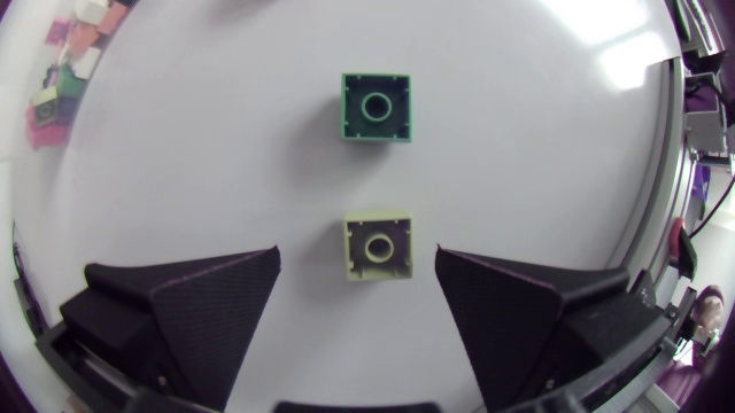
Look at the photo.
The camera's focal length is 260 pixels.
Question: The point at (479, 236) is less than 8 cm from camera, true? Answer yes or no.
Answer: no

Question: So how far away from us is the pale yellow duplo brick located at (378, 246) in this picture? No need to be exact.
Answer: 12 cm

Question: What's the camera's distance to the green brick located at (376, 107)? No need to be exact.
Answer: 12 cm

